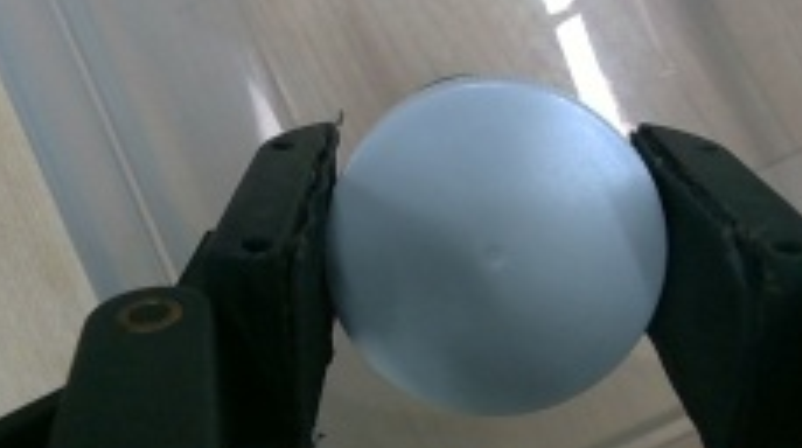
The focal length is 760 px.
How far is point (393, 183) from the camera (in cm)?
8.4
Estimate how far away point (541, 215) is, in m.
0.082
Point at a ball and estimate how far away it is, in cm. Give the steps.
Location: (492, 243)
Opposite edges: (330, 246), (667, 246)
Apparent size = 667 - 330 = 337 px
True size ~ 3.8 cm
Depth = focal length * true size / apparent size = 760 * 3.8 / 337 = 8.6 cm
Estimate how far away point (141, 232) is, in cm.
18.2
